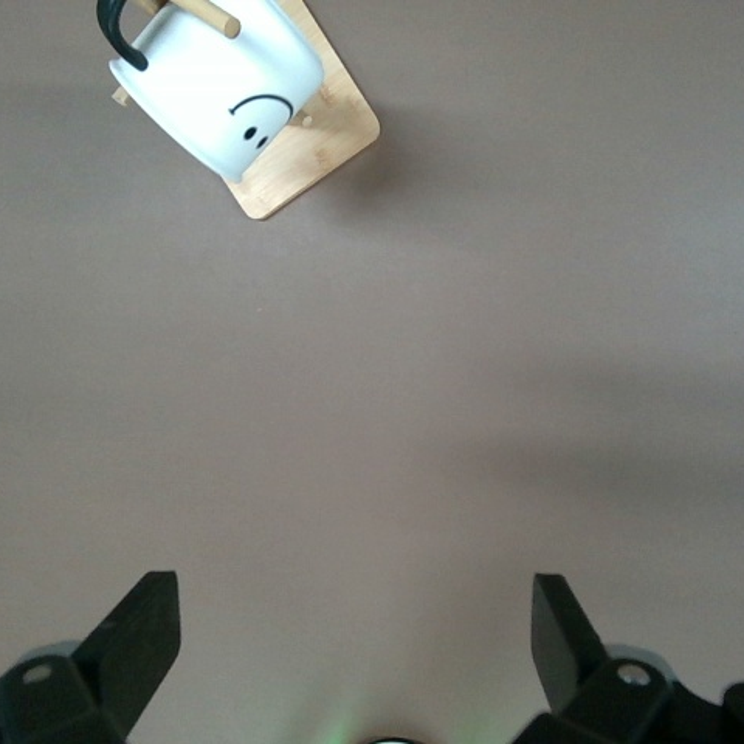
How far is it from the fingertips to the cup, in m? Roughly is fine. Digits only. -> 0.27
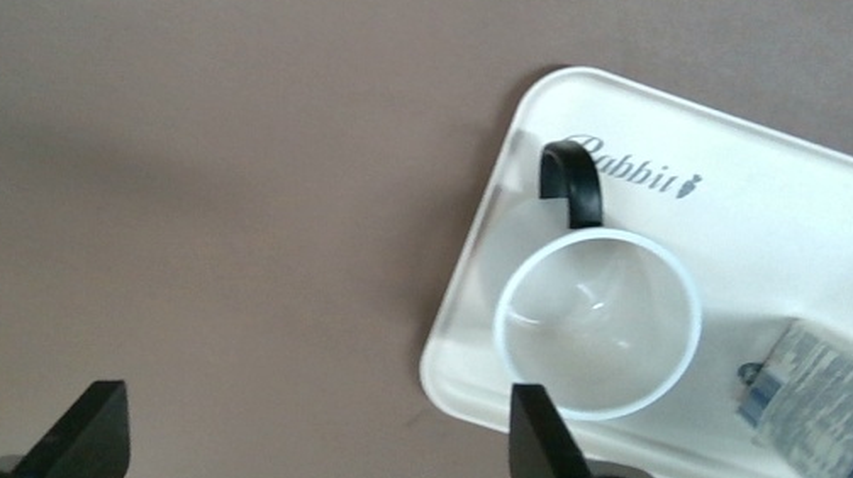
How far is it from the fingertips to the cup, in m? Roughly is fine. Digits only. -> 0.27
